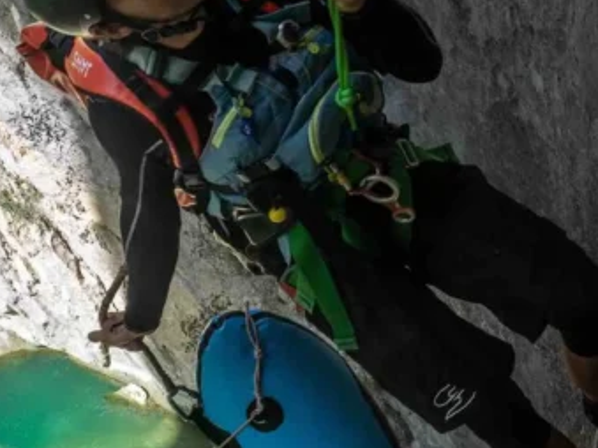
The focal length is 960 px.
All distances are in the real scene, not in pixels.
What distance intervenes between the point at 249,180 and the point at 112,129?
525mm

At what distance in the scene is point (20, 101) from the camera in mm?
9885

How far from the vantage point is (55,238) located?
11.5 metres

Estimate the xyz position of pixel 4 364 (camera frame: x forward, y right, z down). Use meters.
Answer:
(13.15, -3.89, 1.86)

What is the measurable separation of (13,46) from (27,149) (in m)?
1.50

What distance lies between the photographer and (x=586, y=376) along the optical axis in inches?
121

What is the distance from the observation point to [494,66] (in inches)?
175

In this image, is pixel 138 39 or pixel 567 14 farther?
pixel 567 14

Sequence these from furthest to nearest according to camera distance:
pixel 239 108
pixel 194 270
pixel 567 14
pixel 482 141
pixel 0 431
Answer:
pixel 0 431 → pixel 194 270 → pixel 482 141 → pixel 567 14 → pixel 239 108

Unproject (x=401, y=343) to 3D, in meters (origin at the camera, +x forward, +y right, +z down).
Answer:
(3.04, 0.33, 0.38)

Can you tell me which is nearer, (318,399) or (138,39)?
(138,39)

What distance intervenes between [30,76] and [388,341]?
735 centimetres

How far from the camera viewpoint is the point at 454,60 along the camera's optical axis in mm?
4714

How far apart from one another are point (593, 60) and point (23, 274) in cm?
969

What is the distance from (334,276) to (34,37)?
1.30m

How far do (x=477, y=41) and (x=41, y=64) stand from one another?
2.06 meters

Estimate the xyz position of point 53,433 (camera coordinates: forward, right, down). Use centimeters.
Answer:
(1213, -300, 257)

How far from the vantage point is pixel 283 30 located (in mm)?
2877

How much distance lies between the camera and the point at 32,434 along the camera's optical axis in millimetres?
12140

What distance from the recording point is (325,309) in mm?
3070

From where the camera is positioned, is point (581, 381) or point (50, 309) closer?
point (581, 381)

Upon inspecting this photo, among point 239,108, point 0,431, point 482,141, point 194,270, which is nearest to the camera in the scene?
point 239,108

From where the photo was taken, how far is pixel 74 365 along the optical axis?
42.5 ft
